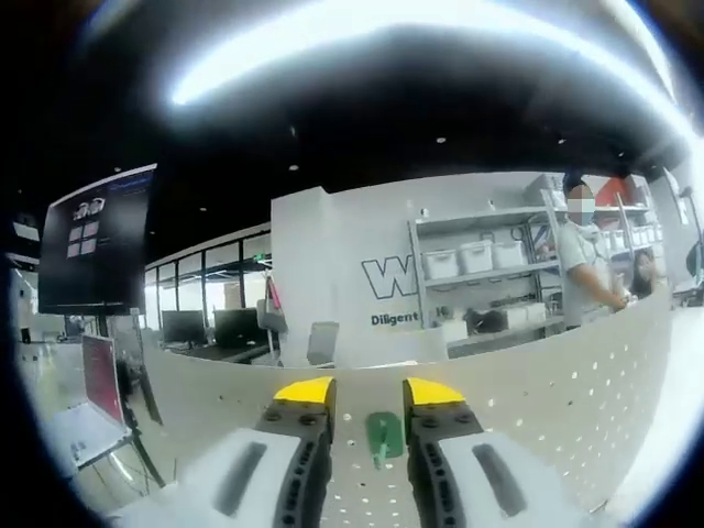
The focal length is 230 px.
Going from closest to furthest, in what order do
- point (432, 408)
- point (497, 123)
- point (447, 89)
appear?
point (432, 408) → point (447, 89) → point (497, 123)

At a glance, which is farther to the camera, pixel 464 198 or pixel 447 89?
pixel 464 198

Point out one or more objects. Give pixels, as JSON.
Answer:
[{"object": "dark wall screen", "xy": [94, 242]}, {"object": "long bright light strip", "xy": [418, 11]}]

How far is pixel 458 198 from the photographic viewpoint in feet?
8.336

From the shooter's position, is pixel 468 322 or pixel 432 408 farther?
pixel 468 322

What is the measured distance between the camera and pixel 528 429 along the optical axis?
0.370 ft

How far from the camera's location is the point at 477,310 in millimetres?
2310

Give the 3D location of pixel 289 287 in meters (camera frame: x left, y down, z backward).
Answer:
(0.902, 0.204, -2.664)

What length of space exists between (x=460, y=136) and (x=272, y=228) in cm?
248.0

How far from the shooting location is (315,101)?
1.495 meters

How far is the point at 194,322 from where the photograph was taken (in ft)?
7.086

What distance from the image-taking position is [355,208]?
2794 millimetres

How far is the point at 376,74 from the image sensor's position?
1.276 m

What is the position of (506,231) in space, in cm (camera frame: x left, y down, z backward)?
(-166.9, -46.2, -238.3)

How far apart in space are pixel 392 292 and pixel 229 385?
249.6 centimetres

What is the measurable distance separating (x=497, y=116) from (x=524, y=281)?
182.4 centimetres

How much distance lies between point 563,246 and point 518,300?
0.865 meters

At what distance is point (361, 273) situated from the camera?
8.870ft
